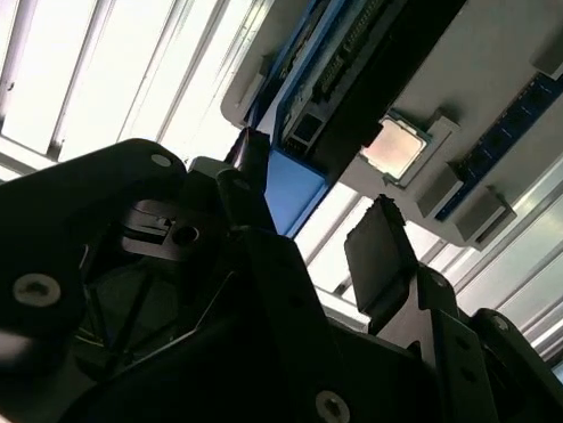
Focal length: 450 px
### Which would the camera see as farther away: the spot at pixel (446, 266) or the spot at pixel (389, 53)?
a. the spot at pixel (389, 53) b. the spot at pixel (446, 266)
b

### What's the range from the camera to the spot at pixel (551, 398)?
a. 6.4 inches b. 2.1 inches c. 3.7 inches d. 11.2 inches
c

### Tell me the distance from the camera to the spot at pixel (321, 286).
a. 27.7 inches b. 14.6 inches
b

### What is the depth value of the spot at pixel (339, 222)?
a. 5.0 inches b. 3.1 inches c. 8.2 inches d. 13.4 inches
d

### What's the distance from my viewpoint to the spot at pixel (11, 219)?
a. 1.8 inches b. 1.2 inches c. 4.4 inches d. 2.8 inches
d

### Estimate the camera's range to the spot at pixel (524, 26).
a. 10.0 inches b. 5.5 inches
a

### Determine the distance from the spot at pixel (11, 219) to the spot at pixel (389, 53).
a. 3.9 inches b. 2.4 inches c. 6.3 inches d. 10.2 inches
a

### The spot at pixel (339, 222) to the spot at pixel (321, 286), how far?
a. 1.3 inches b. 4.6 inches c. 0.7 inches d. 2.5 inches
d

